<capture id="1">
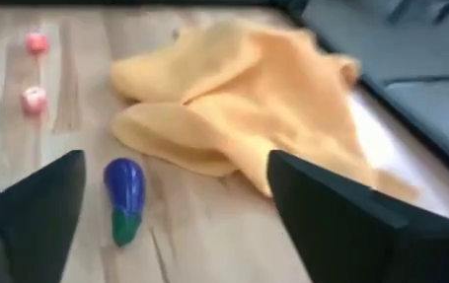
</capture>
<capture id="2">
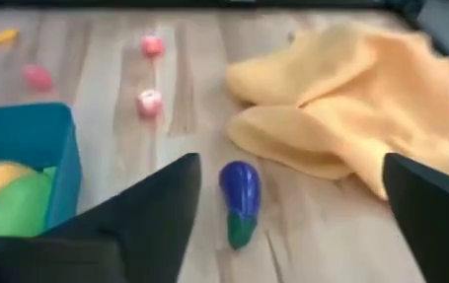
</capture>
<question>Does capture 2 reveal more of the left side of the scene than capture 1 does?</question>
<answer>yes</answer>
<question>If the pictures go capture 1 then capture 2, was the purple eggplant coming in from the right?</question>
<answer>no</answer>
